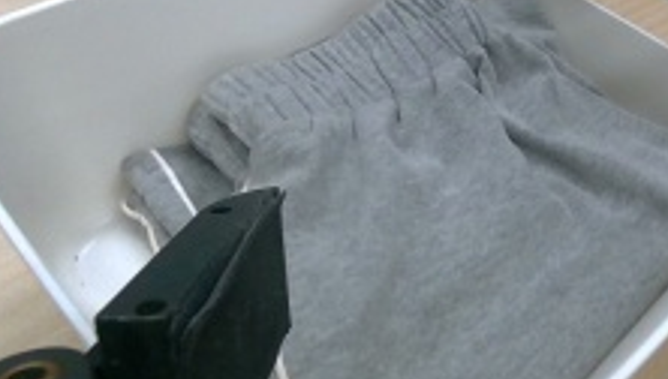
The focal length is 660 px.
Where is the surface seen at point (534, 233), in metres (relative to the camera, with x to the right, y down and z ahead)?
(0.080, 0.017, 0.252)

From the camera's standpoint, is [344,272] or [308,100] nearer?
[344,272]

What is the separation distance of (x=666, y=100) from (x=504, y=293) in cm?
14.4

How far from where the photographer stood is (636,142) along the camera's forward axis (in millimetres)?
285

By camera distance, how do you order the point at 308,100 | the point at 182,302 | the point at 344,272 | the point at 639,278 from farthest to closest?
the point at 308,100 → the point at 639,278 → the point at 344,272 → the point at 182,302

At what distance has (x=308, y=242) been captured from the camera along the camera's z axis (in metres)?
0.22

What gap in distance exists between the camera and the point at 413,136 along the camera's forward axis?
274 mm

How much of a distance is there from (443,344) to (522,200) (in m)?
0.07

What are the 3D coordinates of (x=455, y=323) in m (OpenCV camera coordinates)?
(0.043, 0.047, 0.228)

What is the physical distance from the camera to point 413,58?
0.951 ft

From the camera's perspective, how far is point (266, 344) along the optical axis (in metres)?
0.09

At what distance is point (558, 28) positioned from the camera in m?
0.33

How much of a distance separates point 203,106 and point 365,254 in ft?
0.33

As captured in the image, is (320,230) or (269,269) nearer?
(269,269)

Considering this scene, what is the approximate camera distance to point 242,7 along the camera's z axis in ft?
0.90

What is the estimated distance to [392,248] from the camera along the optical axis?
0.23 m

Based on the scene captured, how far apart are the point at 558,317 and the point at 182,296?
190 millimetres

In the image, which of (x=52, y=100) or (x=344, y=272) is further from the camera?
(x=52, y=100)

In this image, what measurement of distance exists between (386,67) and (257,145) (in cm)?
7.5

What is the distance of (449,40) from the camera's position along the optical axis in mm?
297

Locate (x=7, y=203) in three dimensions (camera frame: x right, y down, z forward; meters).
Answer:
(-0.103, 0.004, 0.231)

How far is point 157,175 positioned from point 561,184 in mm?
165

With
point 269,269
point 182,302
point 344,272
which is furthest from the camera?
point 344,272
